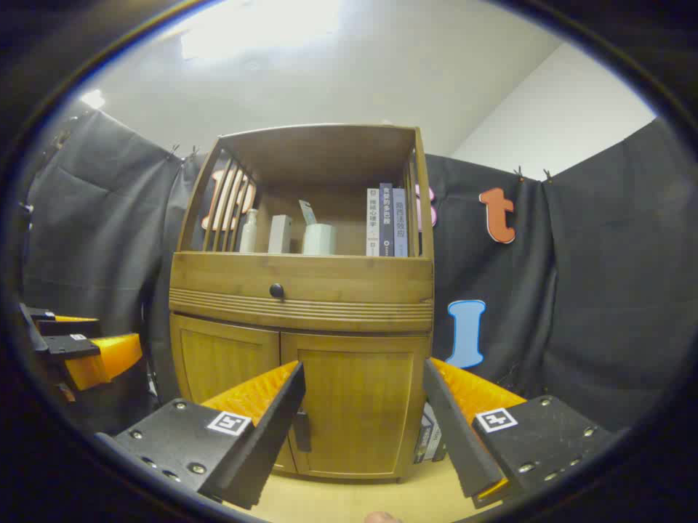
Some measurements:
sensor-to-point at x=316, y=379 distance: 15 inches
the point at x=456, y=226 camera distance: 38 inches
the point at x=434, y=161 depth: 40 inches
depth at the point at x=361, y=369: 15 inches
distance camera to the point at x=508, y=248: 35 inches
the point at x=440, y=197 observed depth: 39 inches
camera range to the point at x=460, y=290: 36 inches
